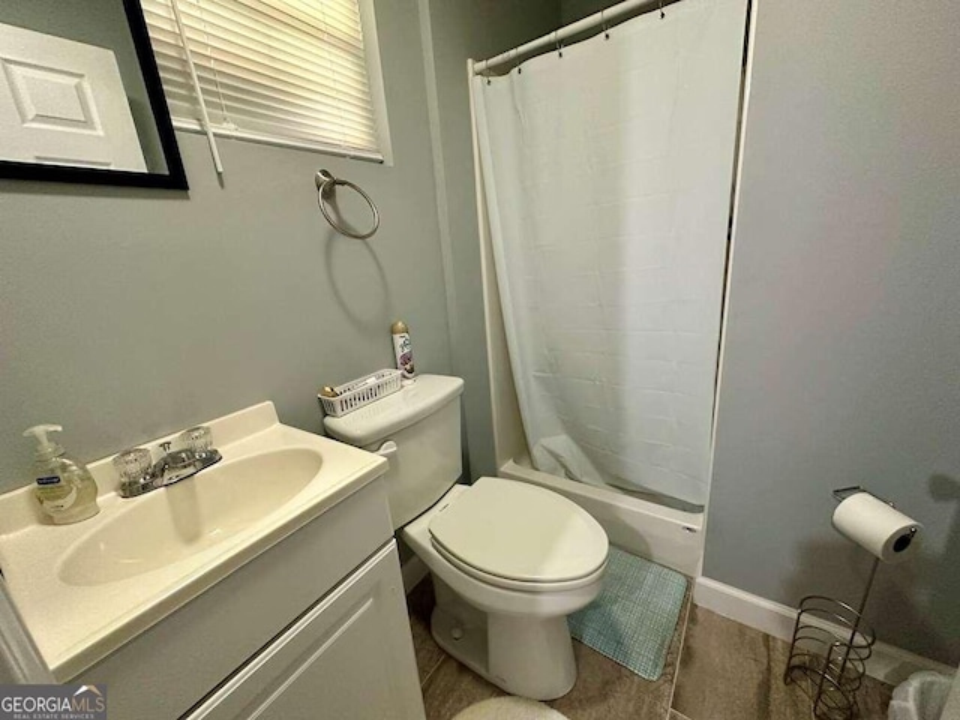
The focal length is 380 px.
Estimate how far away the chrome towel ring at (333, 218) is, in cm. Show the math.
Opposite edges: (316, 191), (380, 226)
True span ≈ 18.8 cm
Span in pixels = sqrt((380 - 316)^2 + (226 - 191)^2) = 73 px
Distance from the camera = focal length * true span / span in pixels = 380 * 18.8 / 73 = 97.9 cm
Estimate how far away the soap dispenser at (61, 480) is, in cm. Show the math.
Opposite edges: (48, 423), (73, 524)
True span ≈ 17.0 cm
Span in pixels = sqrt((73 - 48)^2 + (524 - 423)^2) = 104 px
Distance from the camera = focal length * true span / span in pixels = 380 * 17.0 / 104 = 62.1 cm
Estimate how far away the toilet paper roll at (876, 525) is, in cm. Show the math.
Opposite edges: (838, 503), (910, 548)
True span ≈ 18.3 cm
Span in pixels = sqrt((910 - 838)^2 + (548 - 503)^2) = 85 px
Distance from the camera = focal length * true span / span in pixels = 380 * 18.3 / 85 = 81.8 cm
